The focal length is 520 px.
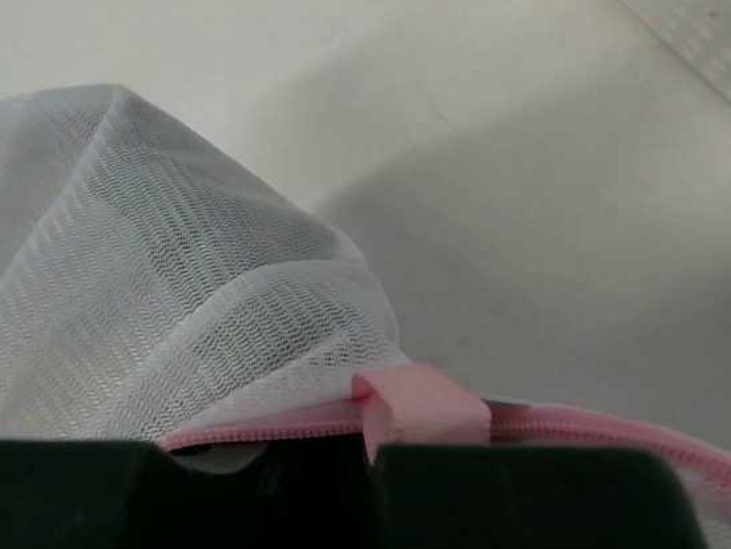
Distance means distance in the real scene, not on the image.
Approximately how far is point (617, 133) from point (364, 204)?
11.1cm

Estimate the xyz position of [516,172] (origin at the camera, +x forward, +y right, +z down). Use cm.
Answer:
(23.0, 6.5, -4.4)

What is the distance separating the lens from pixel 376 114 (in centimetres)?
24.6

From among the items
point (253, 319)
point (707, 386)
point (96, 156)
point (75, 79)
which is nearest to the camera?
point (253, 319)

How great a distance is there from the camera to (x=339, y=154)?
250 millimetres

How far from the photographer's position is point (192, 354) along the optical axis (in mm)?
98

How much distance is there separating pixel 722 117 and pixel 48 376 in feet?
0.819

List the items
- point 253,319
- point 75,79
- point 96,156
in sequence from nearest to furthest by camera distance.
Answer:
point 253,319
point 96,156
point 75,79

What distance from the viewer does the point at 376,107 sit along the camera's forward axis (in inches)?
9.71

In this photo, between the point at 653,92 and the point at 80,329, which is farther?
the point at 653,92

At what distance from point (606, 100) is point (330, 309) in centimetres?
18.1

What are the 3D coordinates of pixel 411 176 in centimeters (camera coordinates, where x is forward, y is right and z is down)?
(24.1, 2.1, -4.5)

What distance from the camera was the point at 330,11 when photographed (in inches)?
10.02

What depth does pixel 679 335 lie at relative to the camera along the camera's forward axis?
211mm

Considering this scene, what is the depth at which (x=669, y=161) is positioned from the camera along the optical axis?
0.707 ft

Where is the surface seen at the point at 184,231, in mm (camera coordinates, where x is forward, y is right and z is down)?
(112, -39, -9)

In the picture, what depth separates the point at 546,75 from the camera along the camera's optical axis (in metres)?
0.229

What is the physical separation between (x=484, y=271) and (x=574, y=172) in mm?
56

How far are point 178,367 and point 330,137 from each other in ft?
0.575

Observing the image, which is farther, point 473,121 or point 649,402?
point 473,121

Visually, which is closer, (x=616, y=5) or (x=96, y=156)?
(x=96, y=156)

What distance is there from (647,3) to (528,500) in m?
0.227

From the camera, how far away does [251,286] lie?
0.101 meters
